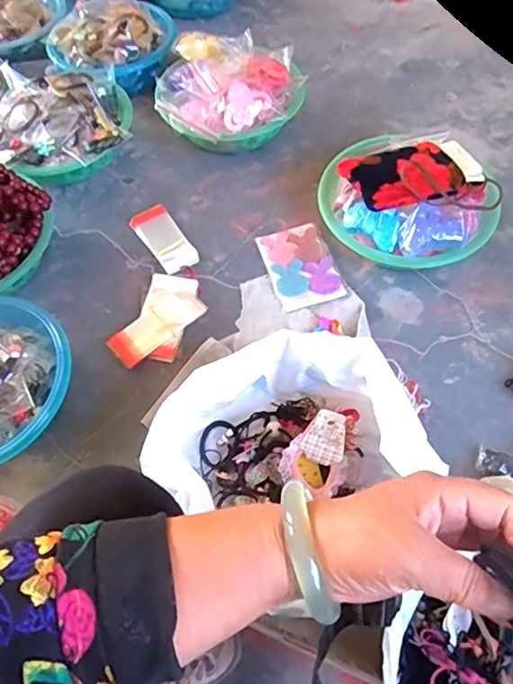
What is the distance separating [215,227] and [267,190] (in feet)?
0.36

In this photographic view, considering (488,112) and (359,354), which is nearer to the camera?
(359,354)

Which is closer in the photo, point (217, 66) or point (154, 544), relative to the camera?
point (154, 544)

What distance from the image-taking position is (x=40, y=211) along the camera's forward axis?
2.422 feet

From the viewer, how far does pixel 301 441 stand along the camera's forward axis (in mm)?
549

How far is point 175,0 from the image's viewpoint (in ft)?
3.50

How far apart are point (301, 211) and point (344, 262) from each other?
0.11 metres

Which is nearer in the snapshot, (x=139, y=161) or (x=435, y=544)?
(x=435, y=544)

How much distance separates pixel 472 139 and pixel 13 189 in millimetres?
715

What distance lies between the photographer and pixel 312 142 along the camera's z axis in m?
0.89

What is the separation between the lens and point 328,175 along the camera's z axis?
757 millimetres

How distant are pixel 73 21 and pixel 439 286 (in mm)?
799

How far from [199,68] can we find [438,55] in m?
0.48

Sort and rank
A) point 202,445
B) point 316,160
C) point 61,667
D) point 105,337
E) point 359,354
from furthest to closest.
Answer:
point 316,160
point 105,337
point 202,445
point 359,354
point 61,667

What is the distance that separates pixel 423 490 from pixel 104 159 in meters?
0.78

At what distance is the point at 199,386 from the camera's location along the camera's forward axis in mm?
513

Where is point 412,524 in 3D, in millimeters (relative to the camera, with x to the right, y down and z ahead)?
(77, 90, 263)

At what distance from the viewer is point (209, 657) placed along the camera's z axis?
65.2 centimetres

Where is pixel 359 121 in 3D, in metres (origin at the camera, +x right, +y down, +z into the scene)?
(0.174, -0.371, 0.900)

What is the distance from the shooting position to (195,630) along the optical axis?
271 mm

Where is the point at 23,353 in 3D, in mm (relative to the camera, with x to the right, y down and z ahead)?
(-280, 14, 641)

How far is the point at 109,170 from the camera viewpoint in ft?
2.90

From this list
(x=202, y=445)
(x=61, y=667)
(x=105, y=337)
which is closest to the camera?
(x=61, y=667)
